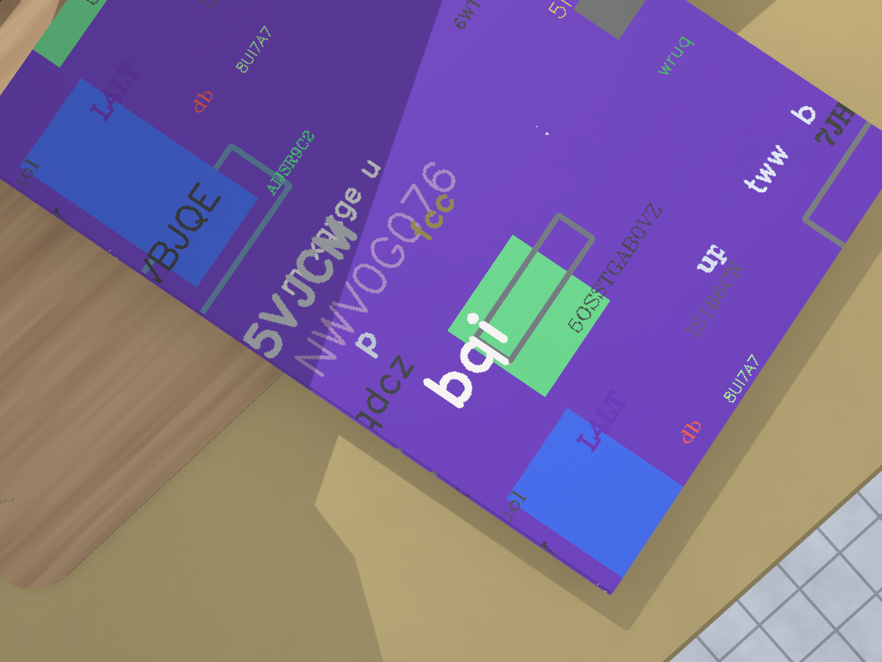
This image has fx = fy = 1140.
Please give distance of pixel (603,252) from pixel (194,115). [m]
About 0.126 m.
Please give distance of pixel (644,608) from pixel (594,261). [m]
About 0.107 m.
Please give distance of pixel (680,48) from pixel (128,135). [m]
About 0.163 m.
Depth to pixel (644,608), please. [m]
About 0.345 m.
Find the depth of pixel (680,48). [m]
About 0.333 m.
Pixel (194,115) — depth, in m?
About 0.332 m.
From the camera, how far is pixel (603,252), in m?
About 0.331 m.
